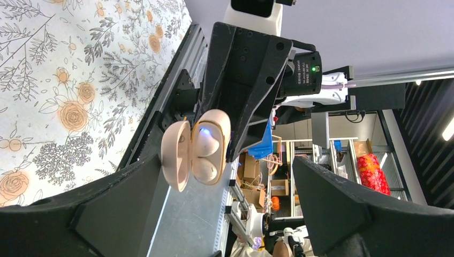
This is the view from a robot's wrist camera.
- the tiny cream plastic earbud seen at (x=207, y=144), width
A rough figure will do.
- 14 millimetres
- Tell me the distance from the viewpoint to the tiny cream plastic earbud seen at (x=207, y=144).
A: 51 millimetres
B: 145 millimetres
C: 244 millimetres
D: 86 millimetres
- B: 145 millimetres
